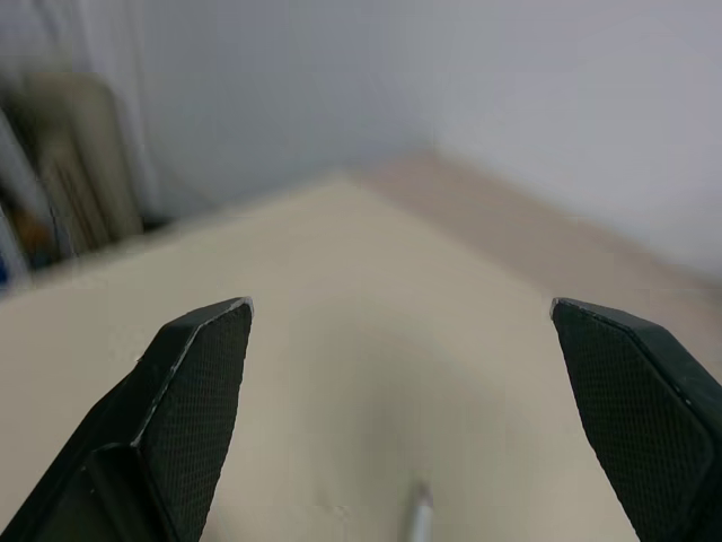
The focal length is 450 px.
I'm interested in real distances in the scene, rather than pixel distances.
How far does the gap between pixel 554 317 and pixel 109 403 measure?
0.089 metres

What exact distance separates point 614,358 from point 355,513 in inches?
9.43

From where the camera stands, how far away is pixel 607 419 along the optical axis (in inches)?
3.14

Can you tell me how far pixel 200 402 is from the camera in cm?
7.2

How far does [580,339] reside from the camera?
0.294 ft

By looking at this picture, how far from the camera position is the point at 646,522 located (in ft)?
0.224

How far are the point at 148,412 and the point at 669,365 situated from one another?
75 millimetres

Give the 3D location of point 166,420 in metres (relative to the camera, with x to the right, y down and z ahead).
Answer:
(-0.027, 0.020, 0.061)

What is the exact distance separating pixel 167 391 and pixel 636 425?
0.238ft

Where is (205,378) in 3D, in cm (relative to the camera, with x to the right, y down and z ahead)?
(-2.6, 1.7, 7.4)

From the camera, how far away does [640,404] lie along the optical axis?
70 millimetres

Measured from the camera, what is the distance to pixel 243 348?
9.7 cm

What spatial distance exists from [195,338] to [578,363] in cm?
7.4

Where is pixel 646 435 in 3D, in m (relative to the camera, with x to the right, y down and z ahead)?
(0.044, 0.025, 0.068)

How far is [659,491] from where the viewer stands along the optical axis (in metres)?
0.066

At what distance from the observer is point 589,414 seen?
0.284 ft

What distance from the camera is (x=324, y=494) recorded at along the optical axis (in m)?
0.277

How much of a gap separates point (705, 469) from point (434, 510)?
0.814 ft
